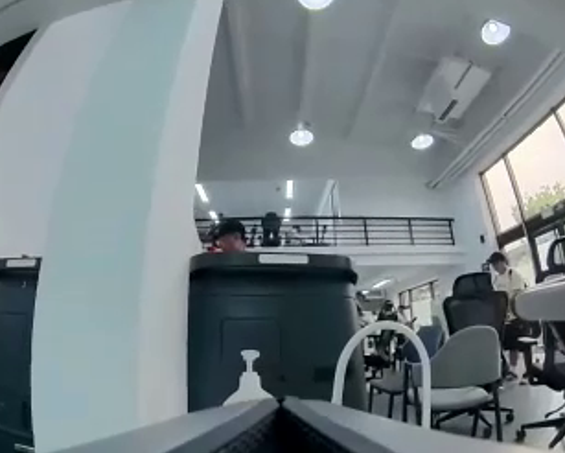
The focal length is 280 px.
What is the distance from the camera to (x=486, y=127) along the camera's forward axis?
4692mm

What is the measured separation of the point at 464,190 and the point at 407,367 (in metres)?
6.06

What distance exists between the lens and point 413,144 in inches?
227.47

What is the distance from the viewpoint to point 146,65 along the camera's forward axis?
1.847 feet

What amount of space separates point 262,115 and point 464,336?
18.497 ft

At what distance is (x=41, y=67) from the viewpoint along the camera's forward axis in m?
1.42

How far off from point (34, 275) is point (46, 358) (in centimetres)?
51.6

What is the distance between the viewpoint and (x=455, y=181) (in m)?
6.18

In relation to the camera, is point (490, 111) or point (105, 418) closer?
point (105, 418)

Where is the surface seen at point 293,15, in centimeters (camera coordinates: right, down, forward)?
(19.4, -342.3, 405.5)

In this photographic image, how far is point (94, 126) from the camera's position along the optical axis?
1.629 feet

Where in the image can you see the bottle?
(251, 376)

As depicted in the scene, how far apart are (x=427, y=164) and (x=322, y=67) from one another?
3541mm

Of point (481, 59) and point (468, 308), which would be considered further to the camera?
point (481, 59)

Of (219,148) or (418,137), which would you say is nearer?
(418,137)

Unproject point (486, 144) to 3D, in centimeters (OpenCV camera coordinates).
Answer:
(416.9, -178.6, 502.3)

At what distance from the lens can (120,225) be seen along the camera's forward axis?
0.42 m

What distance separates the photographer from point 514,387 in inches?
86.76
